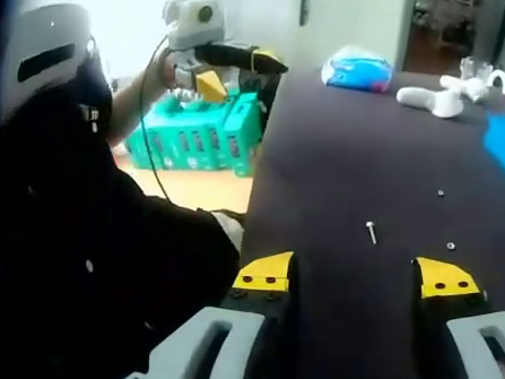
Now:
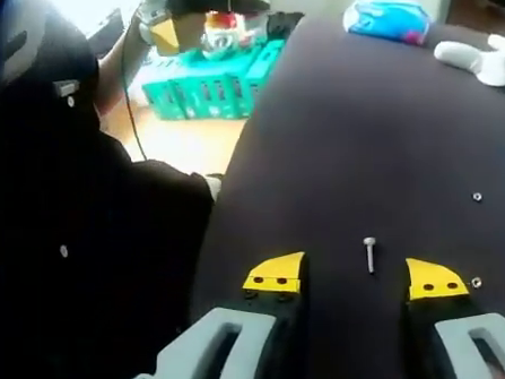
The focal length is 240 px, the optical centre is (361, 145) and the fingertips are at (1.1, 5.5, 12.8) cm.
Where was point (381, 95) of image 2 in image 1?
[360, 132]
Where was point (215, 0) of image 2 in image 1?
[239, 58]
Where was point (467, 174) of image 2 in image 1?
[431, 180]
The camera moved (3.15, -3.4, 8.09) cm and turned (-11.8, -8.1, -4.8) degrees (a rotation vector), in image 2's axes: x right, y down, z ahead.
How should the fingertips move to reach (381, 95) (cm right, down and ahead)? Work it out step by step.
Match in image 1: (360, 132)
Lens distortion: small
Corrected for the turn = (360, 132) rotated by (11.8, 8.1, 4.8) degrees = (398, 82)
Shift in x = 398 - 381 = 17 px
Pixels from centre = 398 - 361 = 37 px
Depth = (focal length * move right - pixels from centre * move ahead) / shift = (240 * 3.15 - 37 * 8.09) / 17 = (756 - 299.33) / 17 = 456.67 / 17 = 26.9 cm
Right of the camera = (x - centre x) * depth / focal length = (381 - 361) * 26.9 / 240 = 2.2 cm
Down from the camera = (y - centre y) * depth / focal length = (95 - 145) * 26.9 / 240 = -5.6 cm
Offset = (right, down, depth) - fingertips = (2.2, -5.6, 26.9) - (1.1, 5.5, 12.8) = (1.1, -11.1, 14.1) cm
Would closing now pinch that exact spot? no
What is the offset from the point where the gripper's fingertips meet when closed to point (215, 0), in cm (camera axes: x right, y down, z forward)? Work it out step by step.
Match in image 1: (239, 58)
Lens distortion: too large to triangulate
Depth ~ 17.7 cm
Right of the camera ~ -14.9 cm
Down from the camera ~ -14.8 cm
Offset = (right, down, depth) - fingertips = (-14.9, -14.8, 17.7) - (1.1, 5.5, 12.8) = (-16.0, -20.3, 4.9) cm
Would closing now pinch that exact spot? no
